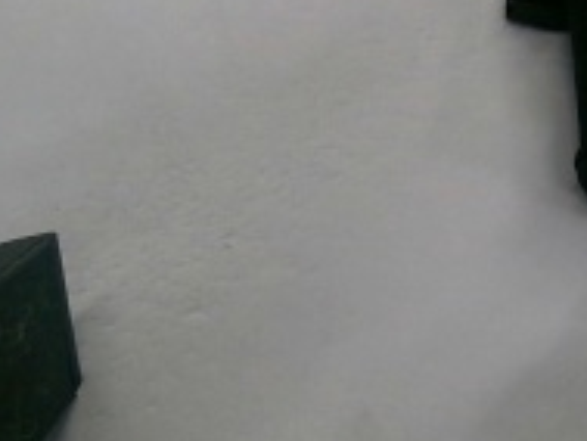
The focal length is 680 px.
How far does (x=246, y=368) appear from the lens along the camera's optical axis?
98mm

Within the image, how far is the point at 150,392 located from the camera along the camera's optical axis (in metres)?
0.10

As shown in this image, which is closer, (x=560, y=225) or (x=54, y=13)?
(x=560, y=225)

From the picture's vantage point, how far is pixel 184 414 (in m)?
0.10

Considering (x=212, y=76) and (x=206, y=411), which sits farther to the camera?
(x=212, y=76)

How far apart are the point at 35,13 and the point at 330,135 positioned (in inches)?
2.39

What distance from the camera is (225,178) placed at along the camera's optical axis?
0.374 feet

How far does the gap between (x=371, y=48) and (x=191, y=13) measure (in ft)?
0.11

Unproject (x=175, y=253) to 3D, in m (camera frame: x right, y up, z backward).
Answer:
(-0.018, -0.005, -0.108)

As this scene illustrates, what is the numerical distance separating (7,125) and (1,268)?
0.05m

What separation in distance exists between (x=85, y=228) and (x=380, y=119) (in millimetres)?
52

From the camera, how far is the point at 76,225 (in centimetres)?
11.1

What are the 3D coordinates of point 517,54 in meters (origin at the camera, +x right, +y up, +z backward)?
(0.042, 0.031, -0.124)

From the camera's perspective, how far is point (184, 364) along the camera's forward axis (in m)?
0.10

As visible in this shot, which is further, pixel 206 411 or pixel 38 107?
pixel 38 107

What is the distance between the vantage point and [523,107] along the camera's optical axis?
11.9cm

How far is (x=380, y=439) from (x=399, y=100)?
5.9cm

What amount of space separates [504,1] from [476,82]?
0.02 meters

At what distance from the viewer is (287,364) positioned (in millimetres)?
98

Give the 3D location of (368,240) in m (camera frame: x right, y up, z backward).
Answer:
(0.012, -0.003, -0.107)

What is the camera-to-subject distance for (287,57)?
12.6 centimetres
